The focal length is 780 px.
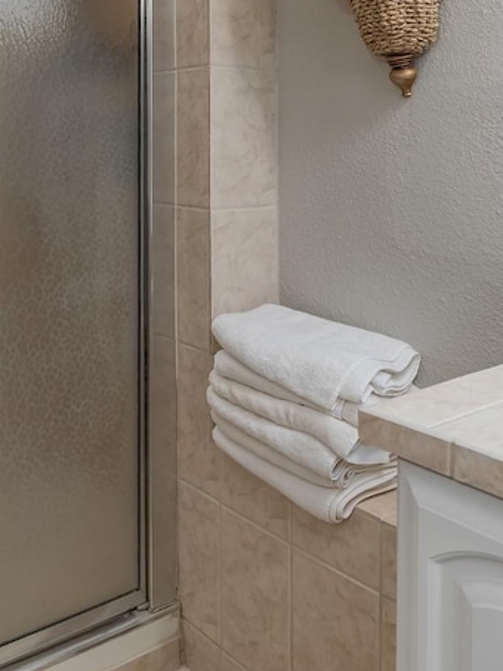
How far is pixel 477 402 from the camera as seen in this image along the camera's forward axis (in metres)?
0.95

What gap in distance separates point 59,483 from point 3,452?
0.16 m

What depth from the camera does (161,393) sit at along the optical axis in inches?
70.9

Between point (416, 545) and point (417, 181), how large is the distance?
78 centimetres

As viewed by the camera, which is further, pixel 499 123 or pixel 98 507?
pixel 98 507

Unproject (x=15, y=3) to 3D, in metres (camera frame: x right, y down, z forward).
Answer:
(-0.46, -0.64, 1.42)

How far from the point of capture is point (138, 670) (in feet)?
5.99

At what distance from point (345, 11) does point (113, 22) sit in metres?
0.49

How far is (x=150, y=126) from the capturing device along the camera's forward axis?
66.1 inches

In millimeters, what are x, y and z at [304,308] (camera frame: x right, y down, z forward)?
(113, -63, 1759)

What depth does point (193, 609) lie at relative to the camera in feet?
6.12

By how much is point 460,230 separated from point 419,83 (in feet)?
0.92

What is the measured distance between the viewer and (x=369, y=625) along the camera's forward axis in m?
1.44

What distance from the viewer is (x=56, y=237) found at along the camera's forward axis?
5.15 ft

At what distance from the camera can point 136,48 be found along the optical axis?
5.37 feet

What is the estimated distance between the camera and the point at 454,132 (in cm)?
139

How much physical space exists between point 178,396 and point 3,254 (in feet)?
1.77

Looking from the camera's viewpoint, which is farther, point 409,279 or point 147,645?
point 147,645

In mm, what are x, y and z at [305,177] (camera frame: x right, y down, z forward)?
(117, -346, 1696)

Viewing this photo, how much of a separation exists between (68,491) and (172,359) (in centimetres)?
36
